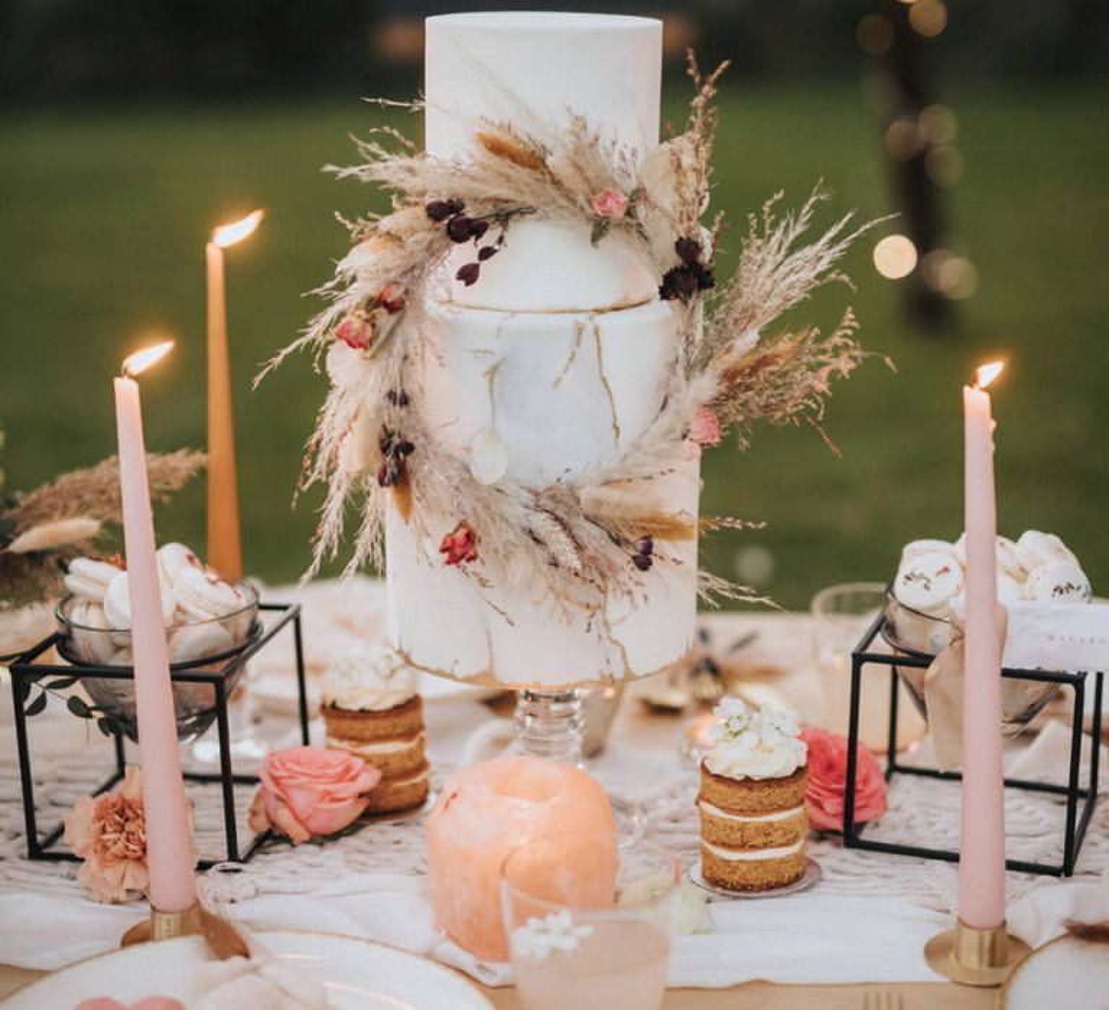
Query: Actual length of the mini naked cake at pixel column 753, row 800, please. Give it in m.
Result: 0.10 metres.
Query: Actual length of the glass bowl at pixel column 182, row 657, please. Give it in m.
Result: 0.12 metres.
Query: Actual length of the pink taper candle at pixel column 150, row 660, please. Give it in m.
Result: 0.30 metres.
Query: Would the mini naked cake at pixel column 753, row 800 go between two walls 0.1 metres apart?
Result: Yes.
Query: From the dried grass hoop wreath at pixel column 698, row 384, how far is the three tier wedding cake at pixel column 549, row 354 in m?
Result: 0.09 metres.
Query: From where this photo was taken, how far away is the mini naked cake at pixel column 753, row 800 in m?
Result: 1.38 metres.
